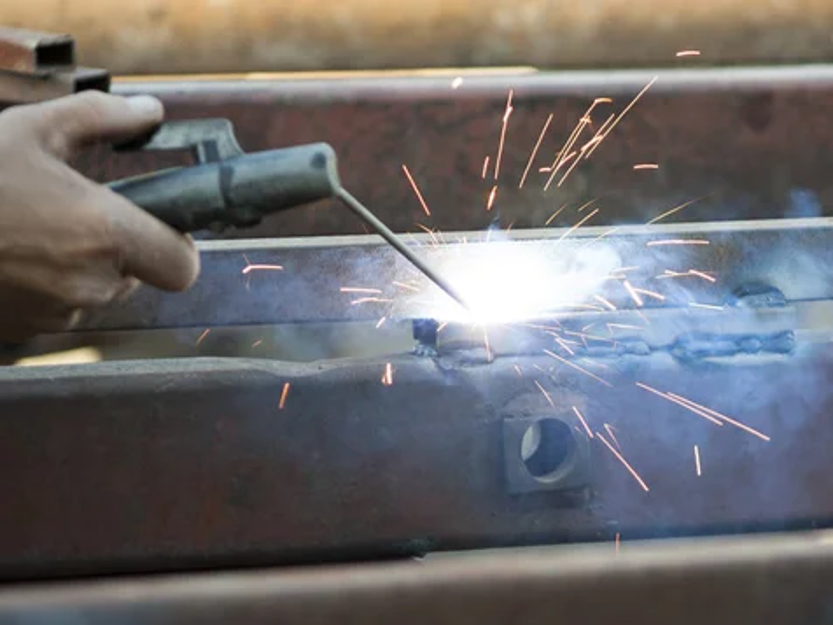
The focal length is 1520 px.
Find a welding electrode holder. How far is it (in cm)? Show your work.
Position in the image: (226, 177)
Edges: (109, 182), (338, 177)
Apparent size = √((338 - 109)² + (182 - 177)²) = 229 px
Real size ≈ 11.4 cm
Distance from the camera = focal length · real size / apparent size = 1520 · 11.4 / 229 = 75.7 cm
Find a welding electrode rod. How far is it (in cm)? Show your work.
Position in the image: (396, 244)
Edges: (336, 189), (466, 307)
Apparent size = √((466 - 336)² + (307 - 189)²) = 176 px
Real size ≈ 8.7 cm
Distance from the camera = focal length · real size / apparent size = 1520 · 8.7 / 176 = 75.1 cm
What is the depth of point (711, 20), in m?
1.073
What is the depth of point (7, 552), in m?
0.842
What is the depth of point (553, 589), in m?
0.873
